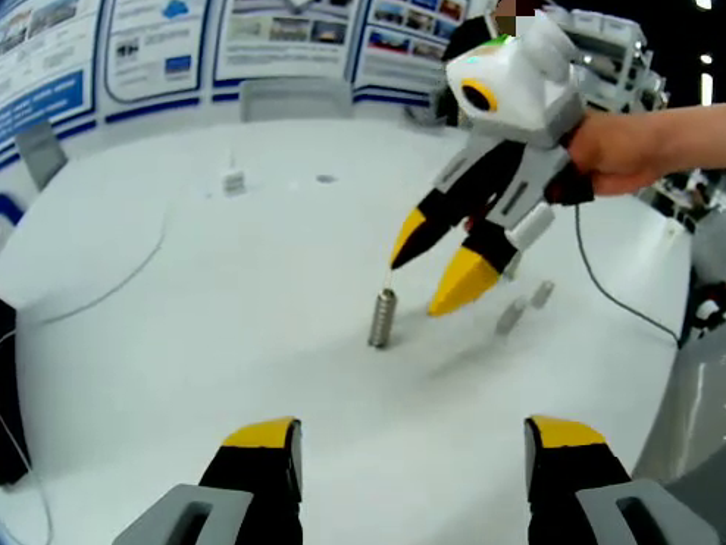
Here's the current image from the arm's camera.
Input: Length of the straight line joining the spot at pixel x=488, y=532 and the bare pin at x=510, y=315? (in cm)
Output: 21.4 centimetres
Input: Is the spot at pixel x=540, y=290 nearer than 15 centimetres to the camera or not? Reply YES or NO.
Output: NO
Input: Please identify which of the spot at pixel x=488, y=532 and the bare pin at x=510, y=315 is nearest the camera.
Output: the spot at pixel x=488, y=532
